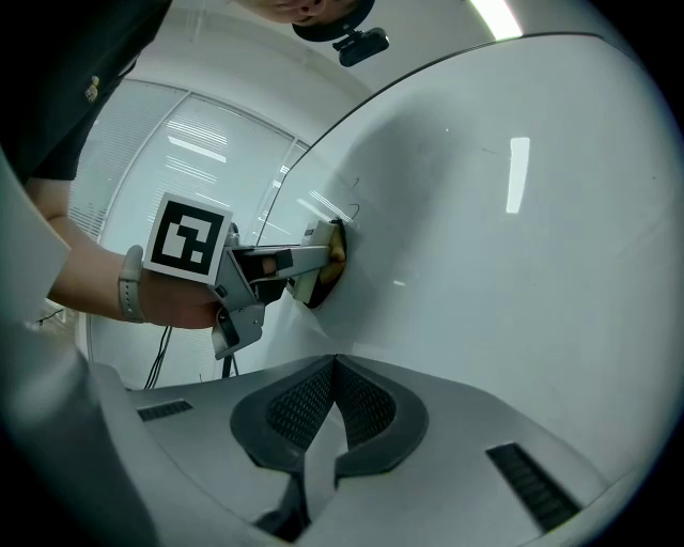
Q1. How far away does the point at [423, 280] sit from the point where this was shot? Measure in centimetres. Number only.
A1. 12.1

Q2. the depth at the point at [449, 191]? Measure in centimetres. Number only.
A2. 11.9

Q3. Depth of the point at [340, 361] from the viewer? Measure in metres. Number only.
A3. 0.092

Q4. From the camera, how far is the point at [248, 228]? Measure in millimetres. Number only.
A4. 901

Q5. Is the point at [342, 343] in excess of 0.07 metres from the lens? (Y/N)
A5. Y.

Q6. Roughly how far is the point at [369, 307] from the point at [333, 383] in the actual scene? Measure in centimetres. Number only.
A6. 7.7

